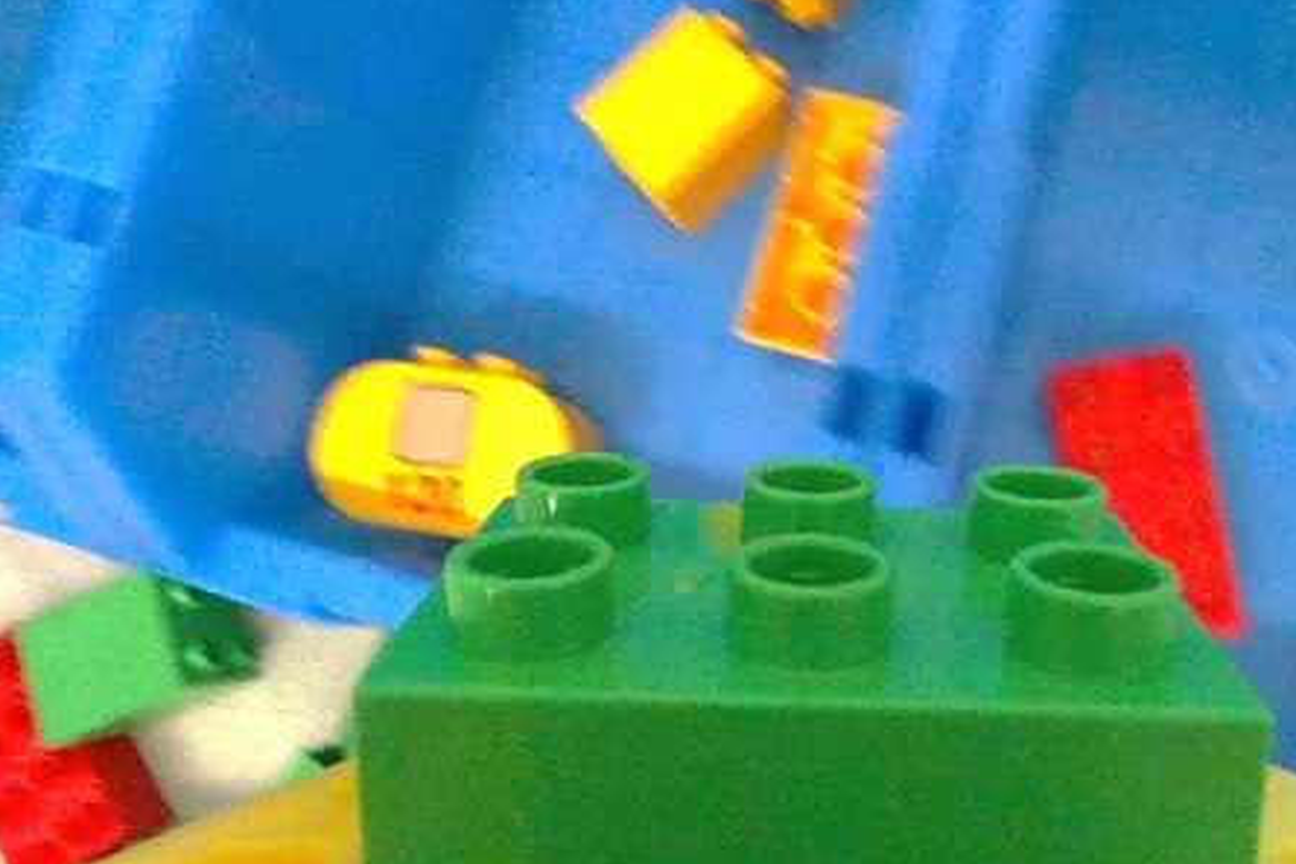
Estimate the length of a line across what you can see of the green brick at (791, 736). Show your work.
True span ≈ 4.8 cm
Edges: (356, 720), (1266, 755)
Span in the image = √((1266 - 356)² + (755 - 720)²) = 911 px
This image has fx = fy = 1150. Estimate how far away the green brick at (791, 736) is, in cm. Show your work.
Distance from the camera = focal length × true span / span in the image = 1150 × 4.8 / 911 = 6.1 cm
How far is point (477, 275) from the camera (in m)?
0.309
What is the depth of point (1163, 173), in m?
0.287
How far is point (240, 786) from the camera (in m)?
0.295
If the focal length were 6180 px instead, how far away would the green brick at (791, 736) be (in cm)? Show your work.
Distance from the camera = focal length × true span / span in the image = 6180 × 4.8 / 911 = 32.6 cm
